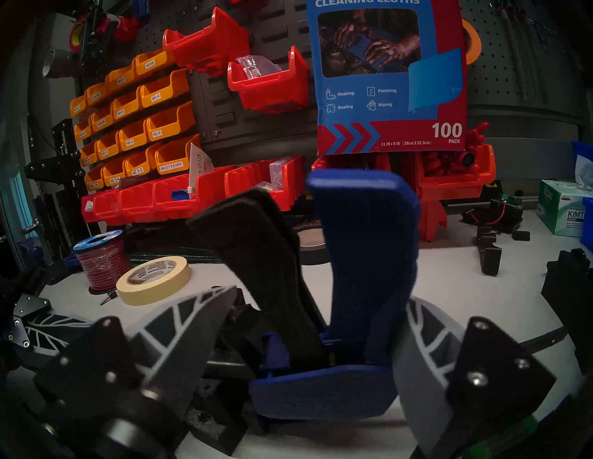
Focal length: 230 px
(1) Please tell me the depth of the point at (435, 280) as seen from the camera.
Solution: Approx. 26.1 cm
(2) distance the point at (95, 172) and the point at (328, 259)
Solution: Approx. 69.5 cm
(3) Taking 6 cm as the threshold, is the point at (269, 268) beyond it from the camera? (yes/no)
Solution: Yes
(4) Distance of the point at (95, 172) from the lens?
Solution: Approx. 56.9 cm
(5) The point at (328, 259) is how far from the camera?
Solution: Approx. 34.5 cm
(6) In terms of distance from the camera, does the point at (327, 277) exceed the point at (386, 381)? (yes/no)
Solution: Yes
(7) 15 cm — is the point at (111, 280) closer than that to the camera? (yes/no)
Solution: No
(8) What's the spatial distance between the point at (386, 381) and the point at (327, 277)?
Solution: Approx. 21.6 cm
